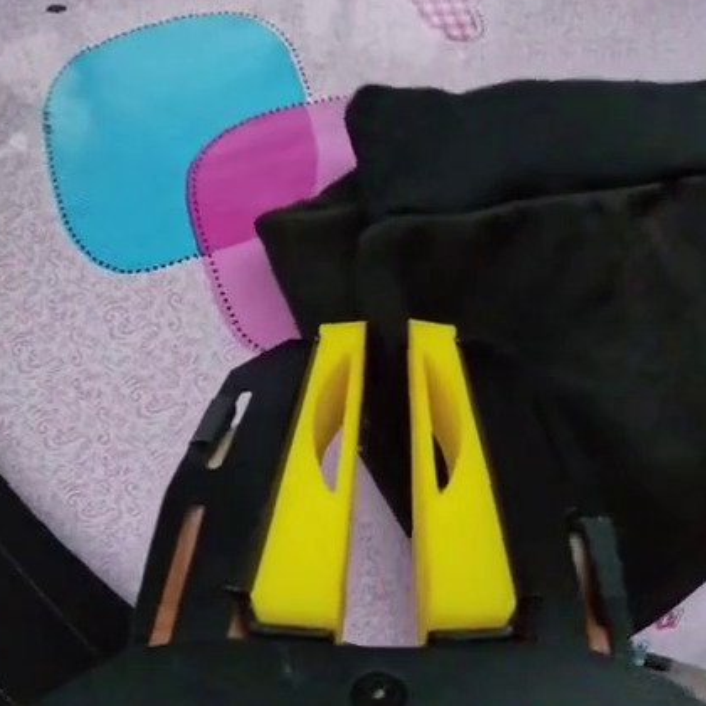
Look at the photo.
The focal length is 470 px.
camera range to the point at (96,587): 20.1 cm.
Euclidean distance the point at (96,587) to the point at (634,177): 35.3 cm.
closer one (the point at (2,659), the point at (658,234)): The point at (2,659).
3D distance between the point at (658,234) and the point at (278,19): 24.6 cm.
